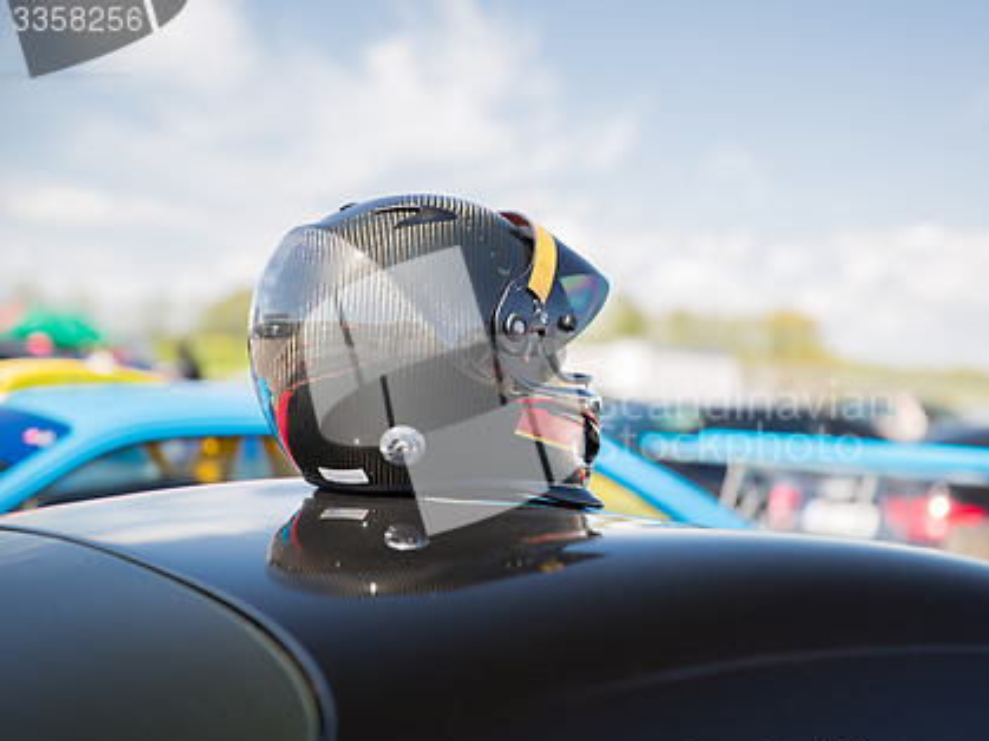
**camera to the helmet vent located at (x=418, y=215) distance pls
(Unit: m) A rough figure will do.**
The depth is 1.38 m.

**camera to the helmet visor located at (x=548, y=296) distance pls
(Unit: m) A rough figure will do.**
The depth is 1.42 m.

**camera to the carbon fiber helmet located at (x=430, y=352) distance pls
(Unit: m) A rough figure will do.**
The depth is 1.33 m.

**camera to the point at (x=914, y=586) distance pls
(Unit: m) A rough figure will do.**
The depth is 1.12 m.

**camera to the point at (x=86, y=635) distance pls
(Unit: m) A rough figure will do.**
The depth is 0.98 m.

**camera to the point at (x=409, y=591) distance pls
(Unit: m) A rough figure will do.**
The depth is 1.03 m.

